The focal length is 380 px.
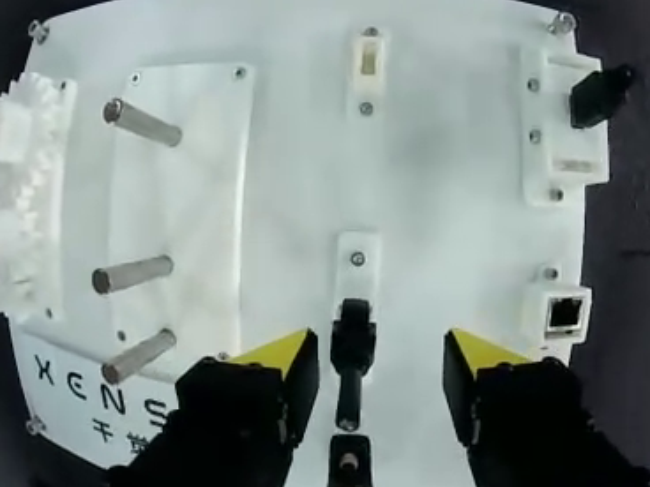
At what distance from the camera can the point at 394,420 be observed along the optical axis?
143mm

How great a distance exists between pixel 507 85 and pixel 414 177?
55 millimetres

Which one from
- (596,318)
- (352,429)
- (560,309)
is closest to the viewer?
(352,429)

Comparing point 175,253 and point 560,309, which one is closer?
point 560,309

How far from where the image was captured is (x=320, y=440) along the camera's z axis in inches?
5.76

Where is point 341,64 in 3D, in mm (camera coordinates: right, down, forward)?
(5, -69, 132)

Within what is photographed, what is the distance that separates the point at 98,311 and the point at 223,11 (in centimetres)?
14.5

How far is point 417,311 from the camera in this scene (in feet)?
0.451

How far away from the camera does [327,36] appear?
13.2 centimetres

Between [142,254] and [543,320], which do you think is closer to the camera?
[543,320]

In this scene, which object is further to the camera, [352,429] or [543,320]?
[543,320]

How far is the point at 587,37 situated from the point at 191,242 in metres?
0.201

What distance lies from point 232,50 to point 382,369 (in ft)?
0.465

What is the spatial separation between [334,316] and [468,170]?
0.075 meters

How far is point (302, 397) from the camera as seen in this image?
0.351ft

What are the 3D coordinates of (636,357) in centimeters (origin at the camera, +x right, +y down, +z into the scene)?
(15.6, 6.7, 13.8)

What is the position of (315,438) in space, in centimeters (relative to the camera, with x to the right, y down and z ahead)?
(-0.8, 8.4, 14.7)

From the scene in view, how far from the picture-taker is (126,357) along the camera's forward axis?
110 mm

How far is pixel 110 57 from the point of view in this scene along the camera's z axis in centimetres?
14.2

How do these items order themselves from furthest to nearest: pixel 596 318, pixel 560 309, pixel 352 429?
pixel 596 318, pixel 560 309, pixel 352 429

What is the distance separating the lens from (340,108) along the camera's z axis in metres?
0.134

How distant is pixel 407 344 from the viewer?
13.9 centimetres
